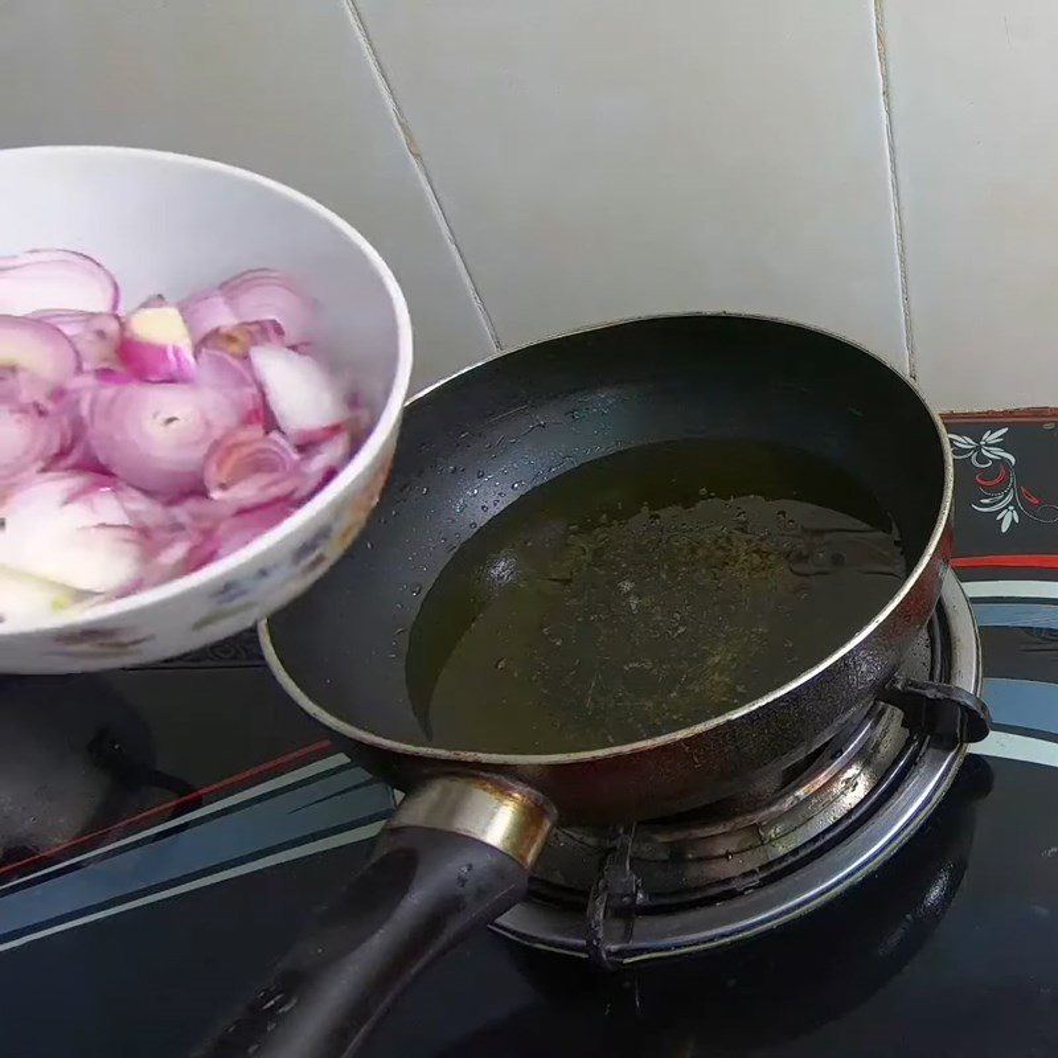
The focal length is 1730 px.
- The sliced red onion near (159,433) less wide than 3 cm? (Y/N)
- N
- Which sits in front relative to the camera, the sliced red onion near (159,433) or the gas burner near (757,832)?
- The sliced red onion sits closer.
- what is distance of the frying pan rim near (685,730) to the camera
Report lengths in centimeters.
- Maybe 51.4 cm.
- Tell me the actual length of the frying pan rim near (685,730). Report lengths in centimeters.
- That's around 20.7 cm.
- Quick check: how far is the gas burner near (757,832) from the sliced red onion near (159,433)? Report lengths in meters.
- The distance is about 0.244 m.
